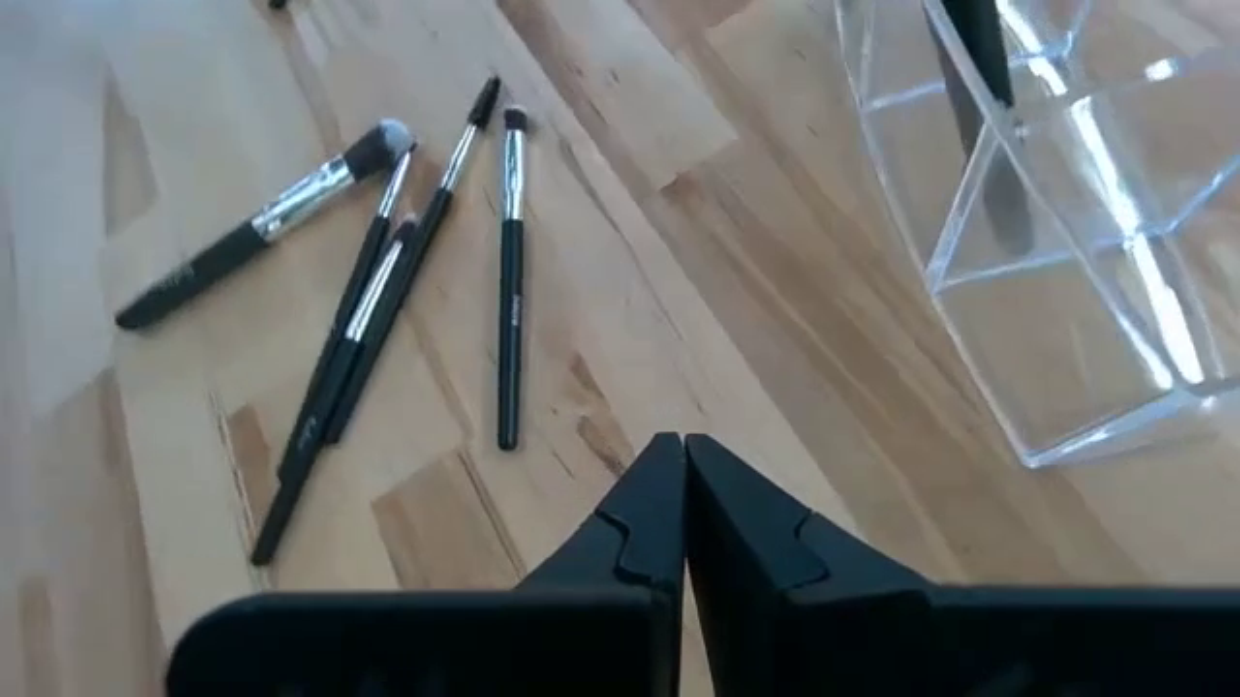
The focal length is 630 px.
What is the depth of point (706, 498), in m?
0.084
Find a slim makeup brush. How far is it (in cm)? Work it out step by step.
Position in the image: (384, 144)
Opposite edges: (127, 328), (406, 129)
Span in pixels = sqrt((406 - 127)^2 + (328 - 129)^2) = 343 px
Physical span: about 14.5 cm
Depth = focal length * physical span / span in pixels = 630 * 14.5 / 343 = 26.6 cm
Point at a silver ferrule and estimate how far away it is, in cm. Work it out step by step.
Position in the image: (330, 181)
Opposite edges: (257, 232), (345, 168)
Span in pixels = sqrt((345 - 257)^2 + (232 - 168)^2) = 109 px
Physical span: about 4.5 cm
Depth = focal length * physical span / span in pixels = 630 * 4.5 / 109 = 26.0 cm
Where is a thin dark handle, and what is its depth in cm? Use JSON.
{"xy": [514, 229], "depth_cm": 23.0}
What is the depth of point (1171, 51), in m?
0.194
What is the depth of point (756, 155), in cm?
22.0
